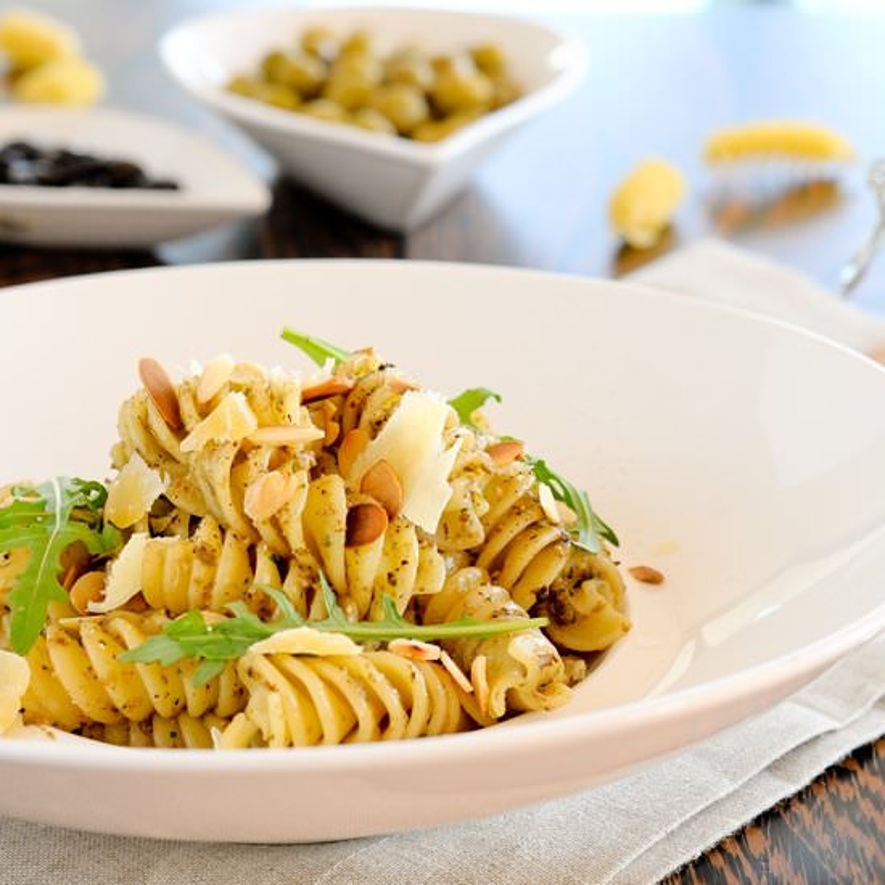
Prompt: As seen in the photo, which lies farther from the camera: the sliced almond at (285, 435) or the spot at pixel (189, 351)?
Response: the spot at pixel (189, 351)

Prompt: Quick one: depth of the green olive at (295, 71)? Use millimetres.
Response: 949 millimeters

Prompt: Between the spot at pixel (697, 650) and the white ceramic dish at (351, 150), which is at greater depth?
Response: the white ceramic dish at (351, 150)

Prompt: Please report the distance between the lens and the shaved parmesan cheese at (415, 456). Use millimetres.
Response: 495 millimeters

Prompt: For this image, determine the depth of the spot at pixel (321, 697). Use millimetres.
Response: 464 millimeters

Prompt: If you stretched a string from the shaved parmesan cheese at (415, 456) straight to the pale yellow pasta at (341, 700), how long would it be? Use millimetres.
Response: 53 millimeters

